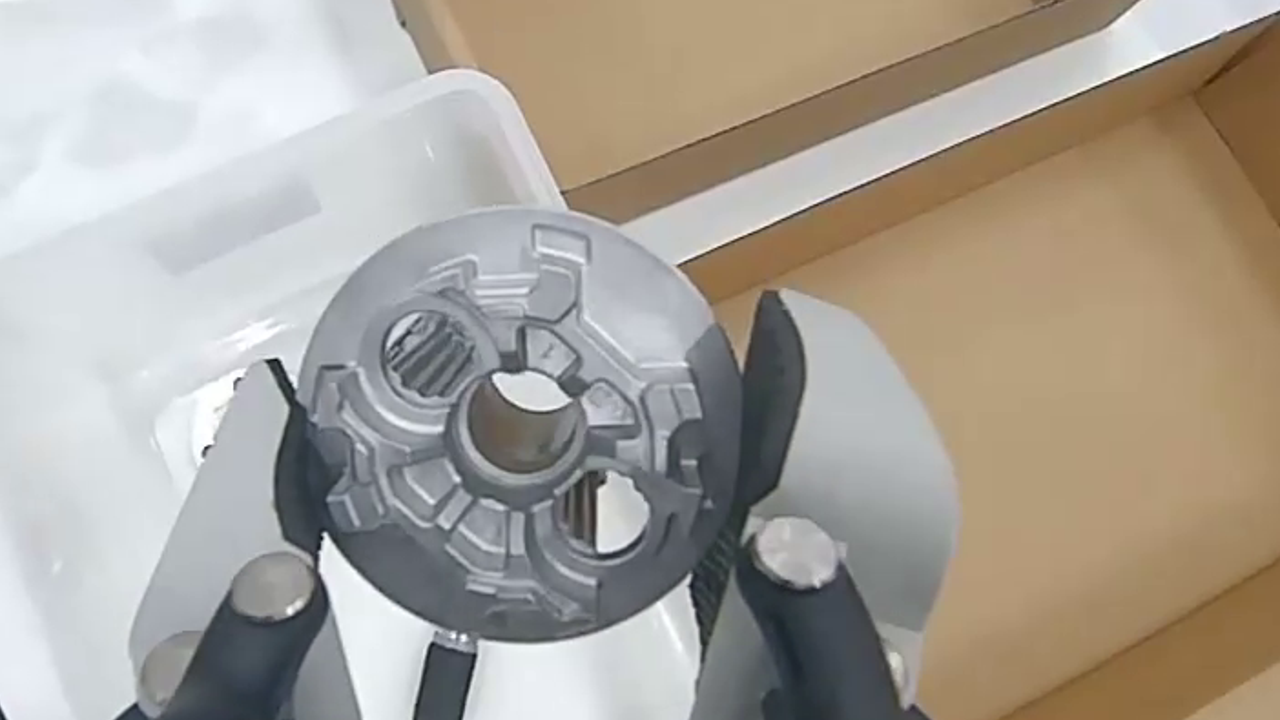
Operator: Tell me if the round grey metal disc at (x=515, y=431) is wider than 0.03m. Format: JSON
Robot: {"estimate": true}
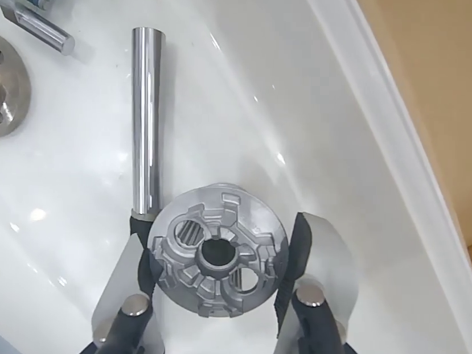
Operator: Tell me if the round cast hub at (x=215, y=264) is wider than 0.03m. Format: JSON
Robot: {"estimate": true}
